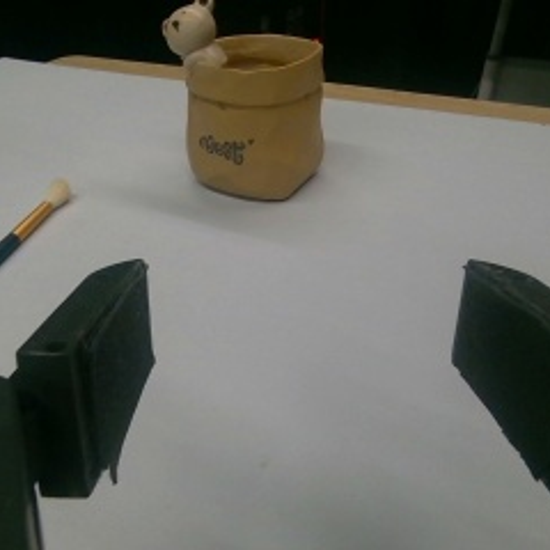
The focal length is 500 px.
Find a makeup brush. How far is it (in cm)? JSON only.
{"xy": [56, 195], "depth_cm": 30.6}
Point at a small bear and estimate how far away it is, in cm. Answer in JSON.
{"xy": [189, 28], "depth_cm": 25.6}
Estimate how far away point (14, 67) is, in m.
0.568
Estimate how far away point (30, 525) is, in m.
0.048
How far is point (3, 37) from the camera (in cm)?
120.1
